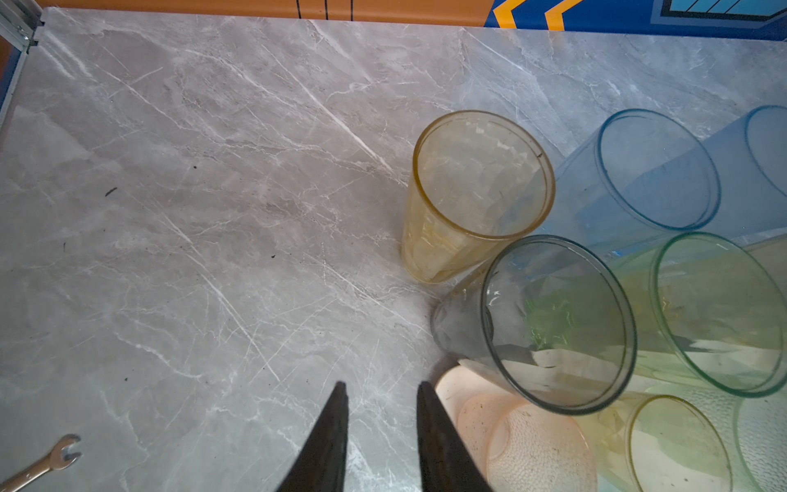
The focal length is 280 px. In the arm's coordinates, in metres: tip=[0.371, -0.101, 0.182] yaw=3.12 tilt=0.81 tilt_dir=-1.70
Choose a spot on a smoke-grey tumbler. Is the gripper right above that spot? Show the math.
Smoke-grey tumbler: at (553, 324)
Where the gripper would land: (361, 366)
Offset right in the picture ~ 0.131 m
Offset up in the picture ~ 0.029 m
Picture right, in the arm's axes = (cos(yaw), sin(yaw)) = (cos(3.12), sin(3.12)) = (-1.000, 0.022)
Picture up, in the arm's axes = (-sin(yaw), cos(yaw)) = (-0.022, -1.000)
Move = offset right * picture right + offset up * picture up = 0.131 * (-1.000, 0.022) + 0.029 * (-0.022, -1.000) = (-0.132, -0.026) m
Target = tip + move = (0.371, -0.101) + (-0.132, -0.026) = (0.239, -0.127) m
Length of the move = sqrt((-0.132)**2 + (-0.026)**2) = 0.135 m
Lined up (within 0.02 m)? 0.135 >= 0.02, so no
